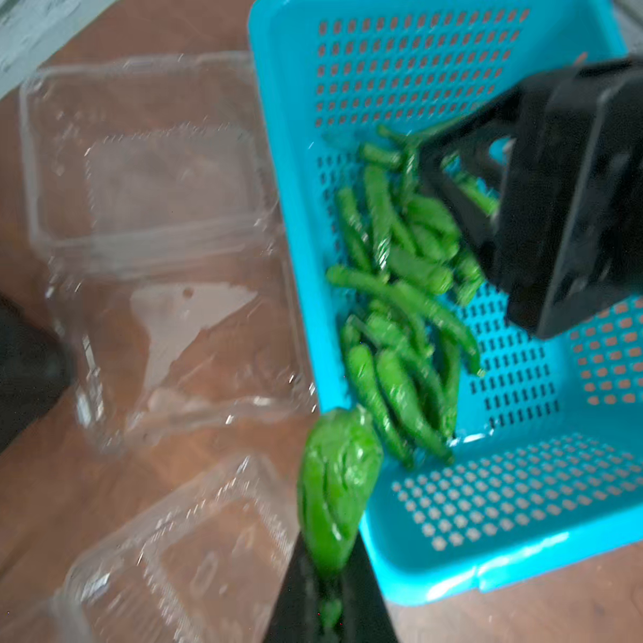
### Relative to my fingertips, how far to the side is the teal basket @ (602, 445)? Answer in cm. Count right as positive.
20

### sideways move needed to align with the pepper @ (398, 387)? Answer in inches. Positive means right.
2

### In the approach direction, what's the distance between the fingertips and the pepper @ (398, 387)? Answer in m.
0.15

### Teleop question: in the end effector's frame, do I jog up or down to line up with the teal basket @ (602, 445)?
down

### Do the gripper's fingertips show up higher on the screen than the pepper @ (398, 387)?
no

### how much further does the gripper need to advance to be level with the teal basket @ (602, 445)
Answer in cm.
14

